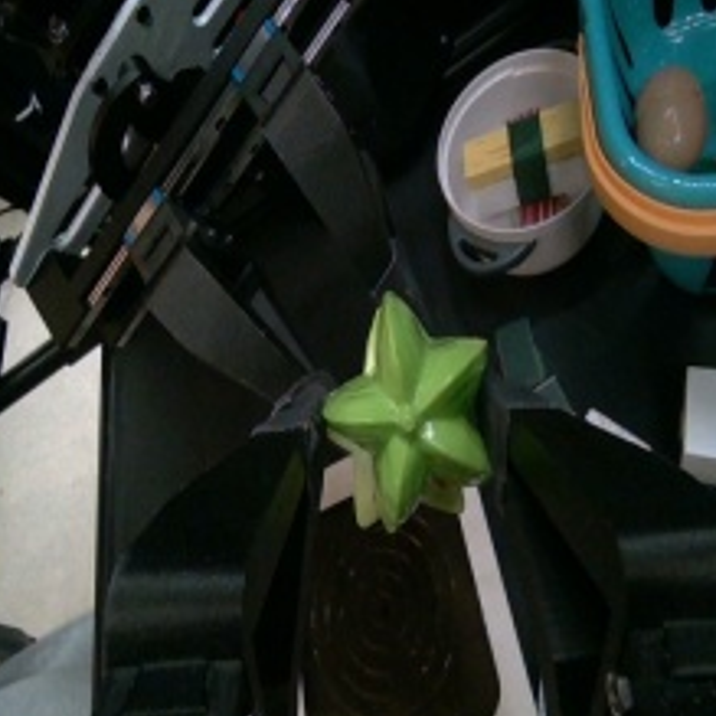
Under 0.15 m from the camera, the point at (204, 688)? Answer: yes
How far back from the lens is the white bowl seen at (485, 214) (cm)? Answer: 32.9 cm.
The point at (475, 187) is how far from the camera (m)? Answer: Roughly 0.315 m.
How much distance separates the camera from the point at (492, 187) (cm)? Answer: 31.6 cm, roughly.
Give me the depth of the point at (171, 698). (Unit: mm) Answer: 71 mm.
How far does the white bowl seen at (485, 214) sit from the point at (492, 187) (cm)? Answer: Straight line: 1.6 cm.
